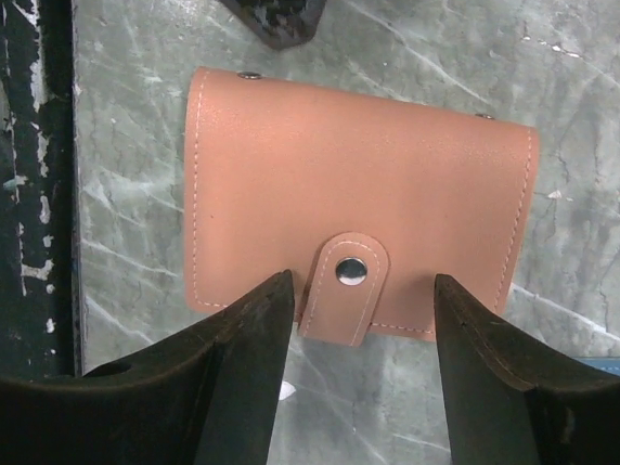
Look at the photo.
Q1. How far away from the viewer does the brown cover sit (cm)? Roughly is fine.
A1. 14 centimeters

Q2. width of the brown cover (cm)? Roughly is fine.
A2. 10 centimeters

